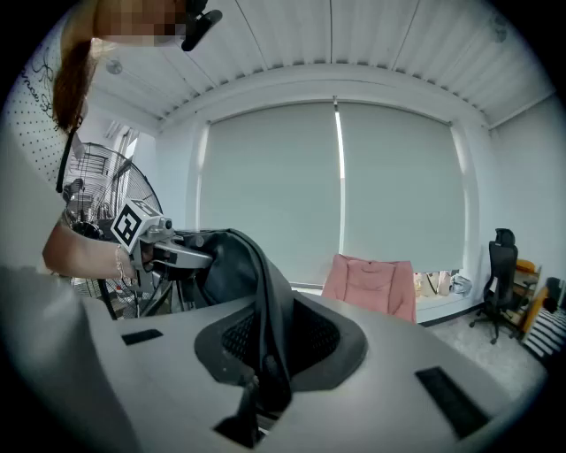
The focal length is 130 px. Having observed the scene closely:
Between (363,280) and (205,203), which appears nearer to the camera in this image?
(363,280)

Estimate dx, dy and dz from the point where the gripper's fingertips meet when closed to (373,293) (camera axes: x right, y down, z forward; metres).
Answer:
(0.683, 0.461, 0.729)

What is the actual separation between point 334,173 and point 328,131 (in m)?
0.487

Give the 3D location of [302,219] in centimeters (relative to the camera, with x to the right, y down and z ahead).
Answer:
(17.5, -5.2, 129.5)

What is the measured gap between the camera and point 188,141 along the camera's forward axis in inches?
53.62

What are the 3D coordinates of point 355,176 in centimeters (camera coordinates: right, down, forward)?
(69.2, -47.5, 117.4)

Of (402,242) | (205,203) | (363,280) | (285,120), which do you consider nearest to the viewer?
(363,280)

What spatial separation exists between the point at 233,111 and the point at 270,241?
1754mm

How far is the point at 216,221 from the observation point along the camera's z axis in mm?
1515

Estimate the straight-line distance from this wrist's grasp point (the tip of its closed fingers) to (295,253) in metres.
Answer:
1.244

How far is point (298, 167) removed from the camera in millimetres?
1283

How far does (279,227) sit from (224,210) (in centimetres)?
69.6

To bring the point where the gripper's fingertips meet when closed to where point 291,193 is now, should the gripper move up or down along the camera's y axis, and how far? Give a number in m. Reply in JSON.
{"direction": "up", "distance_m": 0.371}

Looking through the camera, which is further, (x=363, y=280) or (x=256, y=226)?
(x=256, y=226)

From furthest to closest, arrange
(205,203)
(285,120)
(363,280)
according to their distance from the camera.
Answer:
(205,203)
(285,120)
(363,280)

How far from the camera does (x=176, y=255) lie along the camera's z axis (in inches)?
6.67

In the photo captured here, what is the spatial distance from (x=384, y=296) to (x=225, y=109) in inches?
102.59

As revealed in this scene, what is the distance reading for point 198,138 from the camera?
4.640 ft

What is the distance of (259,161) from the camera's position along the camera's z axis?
4.505ft

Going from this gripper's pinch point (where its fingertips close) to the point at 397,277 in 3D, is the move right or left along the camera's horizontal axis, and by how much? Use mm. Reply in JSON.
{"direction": "right", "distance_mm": 833}

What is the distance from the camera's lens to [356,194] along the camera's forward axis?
1178 mm

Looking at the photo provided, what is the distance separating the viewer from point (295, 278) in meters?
1.333

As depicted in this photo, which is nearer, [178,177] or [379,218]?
[379,218]

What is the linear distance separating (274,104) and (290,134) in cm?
51.4

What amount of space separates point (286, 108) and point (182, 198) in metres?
1.644

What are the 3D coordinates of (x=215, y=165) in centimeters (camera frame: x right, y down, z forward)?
(-87.0, -76.3, 150.3)

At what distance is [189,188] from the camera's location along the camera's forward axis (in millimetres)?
1423
